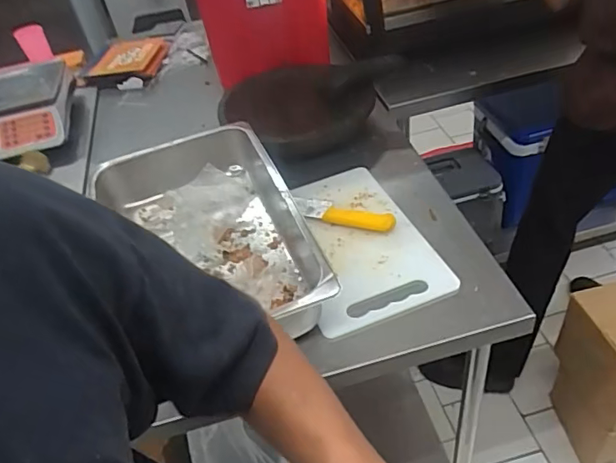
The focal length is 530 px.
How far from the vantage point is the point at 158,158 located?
1081 millimetres

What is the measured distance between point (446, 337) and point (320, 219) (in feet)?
1.020

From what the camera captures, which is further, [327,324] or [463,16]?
[463,16]

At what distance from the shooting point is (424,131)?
95.16 inches

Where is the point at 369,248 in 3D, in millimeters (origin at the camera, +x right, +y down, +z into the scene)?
(103, 28, 873)

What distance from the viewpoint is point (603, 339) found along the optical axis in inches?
44.61

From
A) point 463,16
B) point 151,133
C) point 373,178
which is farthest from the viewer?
point 151,133

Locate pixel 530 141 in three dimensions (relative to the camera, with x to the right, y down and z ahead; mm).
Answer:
(622, -251, 1465)

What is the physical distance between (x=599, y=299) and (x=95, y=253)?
1.258m

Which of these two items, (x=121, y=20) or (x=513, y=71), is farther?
(x=121, y=20)

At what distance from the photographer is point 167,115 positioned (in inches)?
52.37

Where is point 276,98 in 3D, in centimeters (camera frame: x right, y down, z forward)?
(-6.8, -28.6, 114.0)

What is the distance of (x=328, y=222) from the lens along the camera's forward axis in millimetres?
923

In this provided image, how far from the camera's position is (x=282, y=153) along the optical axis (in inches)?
42.05

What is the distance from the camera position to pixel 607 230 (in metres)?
1.691

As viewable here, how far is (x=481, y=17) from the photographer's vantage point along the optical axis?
1.226 metres

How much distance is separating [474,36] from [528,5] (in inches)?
6.46

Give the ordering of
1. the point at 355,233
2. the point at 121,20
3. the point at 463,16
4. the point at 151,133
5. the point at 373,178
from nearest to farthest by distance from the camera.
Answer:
the point at 355,233
the point at 373,178
the point at 463,16
the point at 151,133
the point at 121,20

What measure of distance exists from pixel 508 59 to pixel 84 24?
69.40 inches

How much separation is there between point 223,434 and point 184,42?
41.07 inches

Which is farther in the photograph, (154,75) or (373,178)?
(154,75)

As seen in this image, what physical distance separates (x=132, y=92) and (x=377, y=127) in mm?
665

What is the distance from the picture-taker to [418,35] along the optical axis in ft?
4.107
